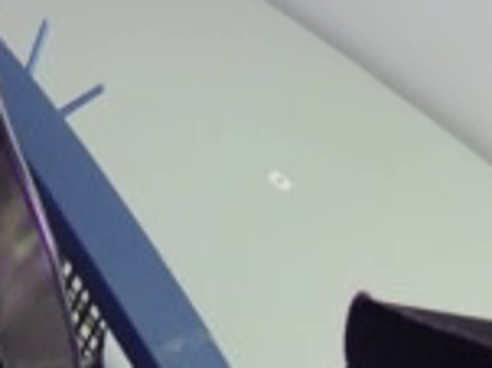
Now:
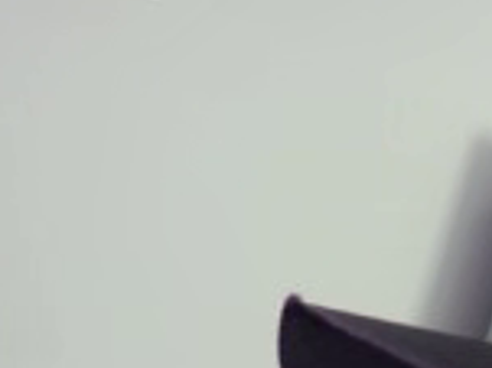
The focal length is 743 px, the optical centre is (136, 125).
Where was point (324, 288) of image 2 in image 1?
out of view
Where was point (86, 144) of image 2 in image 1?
[224, 302]
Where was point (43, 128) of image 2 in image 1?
[190, 279]
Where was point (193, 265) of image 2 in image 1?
out of view
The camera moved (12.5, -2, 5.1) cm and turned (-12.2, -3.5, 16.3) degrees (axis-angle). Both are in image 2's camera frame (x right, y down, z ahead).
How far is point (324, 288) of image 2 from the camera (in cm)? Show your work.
Match in image 1: out of view, so can't triangulate
Depth: about 35.6 cm
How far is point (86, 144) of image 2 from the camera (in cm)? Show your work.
Match in image 1: (224, 302)
Lens distortion: too large to triangulate
Depth: about 40.4 cm
